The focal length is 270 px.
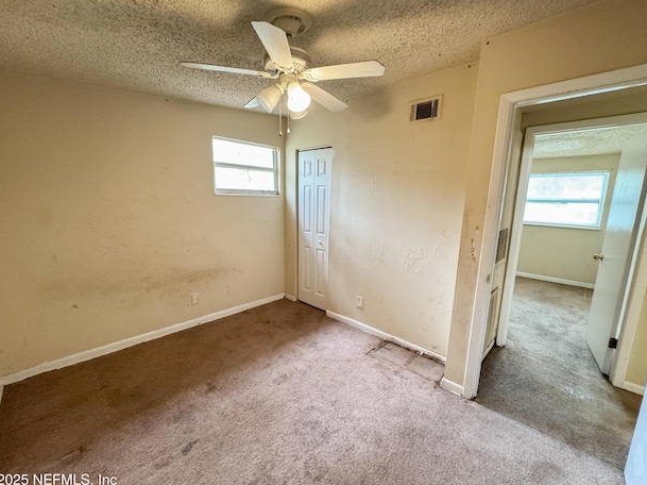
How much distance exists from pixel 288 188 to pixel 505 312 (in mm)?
2840

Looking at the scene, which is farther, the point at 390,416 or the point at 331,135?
the point at 331,135

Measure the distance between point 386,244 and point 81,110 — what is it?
284cm

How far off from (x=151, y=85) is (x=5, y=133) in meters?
1.05

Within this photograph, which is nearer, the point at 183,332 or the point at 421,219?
the point at 421,219

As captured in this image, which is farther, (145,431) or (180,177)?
(180,177)

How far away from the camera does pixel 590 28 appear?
1.36 meters

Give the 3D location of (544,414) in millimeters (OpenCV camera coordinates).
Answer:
(1518, 1180, 1825)

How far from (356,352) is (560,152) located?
468 cm

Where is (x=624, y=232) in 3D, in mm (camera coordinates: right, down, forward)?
(2477, -81, 2215)

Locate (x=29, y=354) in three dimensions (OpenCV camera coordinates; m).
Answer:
(-2.37, 0.90, 2.17)

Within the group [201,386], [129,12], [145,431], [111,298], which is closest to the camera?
[129,12]

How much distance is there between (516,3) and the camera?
4.44ft

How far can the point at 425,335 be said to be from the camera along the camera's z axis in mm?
2477

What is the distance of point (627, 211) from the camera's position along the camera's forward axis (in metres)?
2.22

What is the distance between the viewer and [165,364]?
7.70 ft

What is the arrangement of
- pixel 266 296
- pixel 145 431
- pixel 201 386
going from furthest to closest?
1. pixel 266 296
2. pixel 201 386
3. pixel 145 431

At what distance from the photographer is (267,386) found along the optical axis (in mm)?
2060

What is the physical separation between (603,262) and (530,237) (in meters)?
2.98

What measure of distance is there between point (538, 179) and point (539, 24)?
471 centimetres

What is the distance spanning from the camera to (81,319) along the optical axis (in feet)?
7.82

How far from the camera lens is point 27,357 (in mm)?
2166

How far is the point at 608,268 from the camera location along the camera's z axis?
7.99ft
